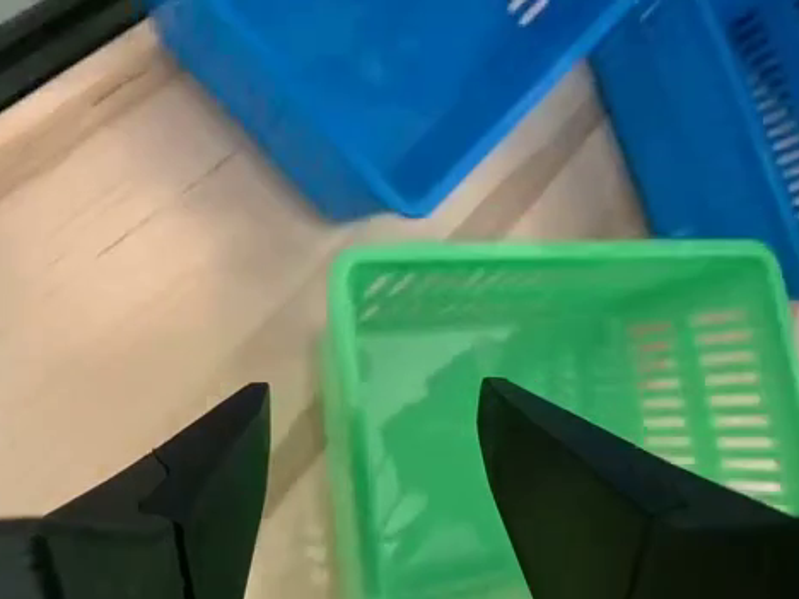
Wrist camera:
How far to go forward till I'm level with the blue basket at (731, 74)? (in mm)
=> 117 mm
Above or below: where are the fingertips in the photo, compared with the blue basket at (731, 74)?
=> below
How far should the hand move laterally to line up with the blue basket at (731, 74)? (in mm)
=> right: 135 mm
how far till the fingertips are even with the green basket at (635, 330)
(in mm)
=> 101 mm
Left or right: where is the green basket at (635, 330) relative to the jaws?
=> right
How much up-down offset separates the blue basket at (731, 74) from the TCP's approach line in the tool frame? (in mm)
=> up: 66 mm
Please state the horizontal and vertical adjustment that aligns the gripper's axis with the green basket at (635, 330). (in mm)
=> right: 110 mm, down: 26 mm
